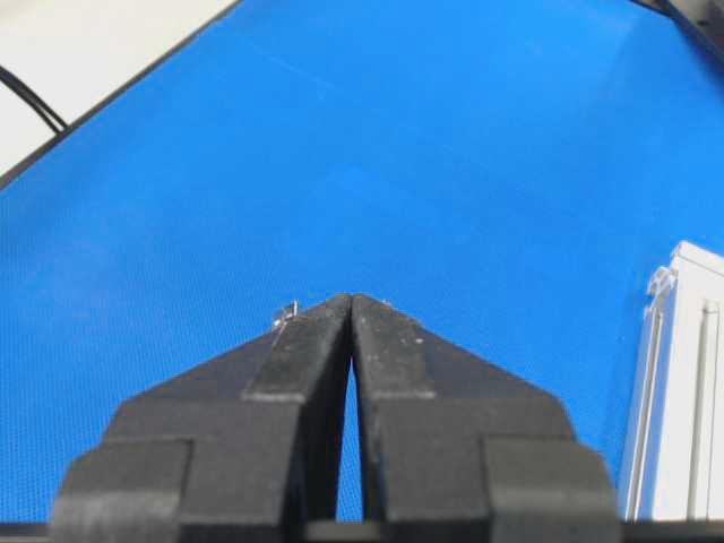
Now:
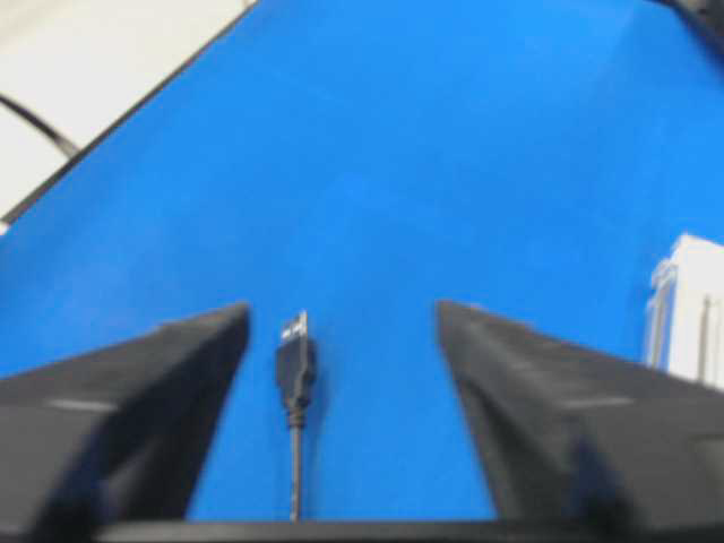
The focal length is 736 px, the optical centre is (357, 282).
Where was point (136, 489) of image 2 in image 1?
on the gripper
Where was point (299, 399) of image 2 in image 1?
on the gripper
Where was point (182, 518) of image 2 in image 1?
on the gripper
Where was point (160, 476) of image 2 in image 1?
on the gripper
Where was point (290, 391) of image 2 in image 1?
on the gripper
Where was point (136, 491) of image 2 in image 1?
on the gripper
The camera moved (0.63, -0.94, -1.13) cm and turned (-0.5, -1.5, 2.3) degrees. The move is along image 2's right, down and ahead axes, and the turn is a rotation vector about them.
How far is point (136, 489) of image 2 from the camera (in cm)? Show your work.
Match in image 1: it moves with the camera, so can't triangulate
Estimated depth ≈ 8.3 cm
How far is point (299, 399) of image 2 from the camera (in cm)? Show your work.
Match in image 1: it moves with the camera, so can't triangulate
Estimated depth ≈ 11.1 cm
